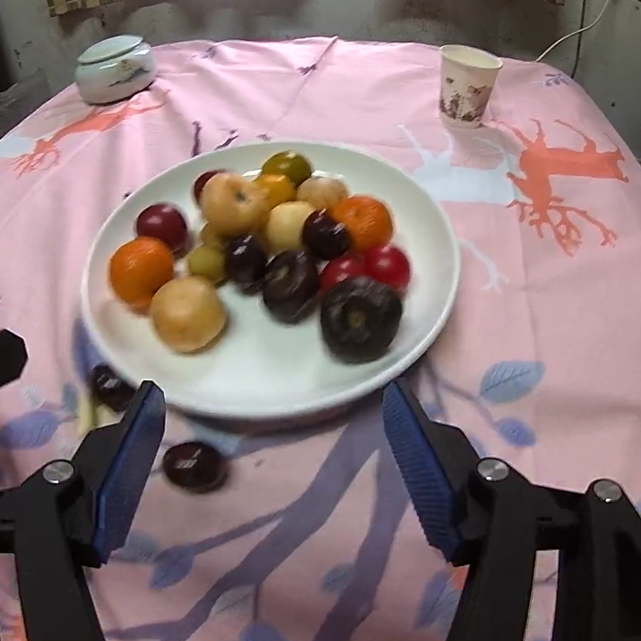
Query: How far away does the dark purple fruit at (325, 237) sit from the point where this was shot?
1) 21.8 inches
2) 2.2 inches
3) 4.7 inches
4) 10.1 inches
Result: 4) 10.1 inches
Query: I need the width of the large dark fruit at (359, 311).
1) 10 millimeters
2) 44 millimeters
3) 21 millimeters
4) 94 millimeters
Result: 2) 44 millimeters
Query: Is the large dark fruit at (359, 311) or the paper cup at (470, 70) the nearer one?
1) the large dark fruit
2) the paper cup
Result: 1) the large dark fruit
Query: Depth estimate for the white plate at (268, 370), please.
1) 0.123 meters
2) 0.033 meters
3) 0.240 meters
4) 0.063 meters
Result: 3) 0.240 meters
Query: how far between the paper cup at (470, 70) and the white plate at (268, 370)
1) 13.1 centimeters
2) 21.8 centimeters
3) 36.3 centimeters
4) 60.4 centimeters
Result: 3) 36.3 centimeters
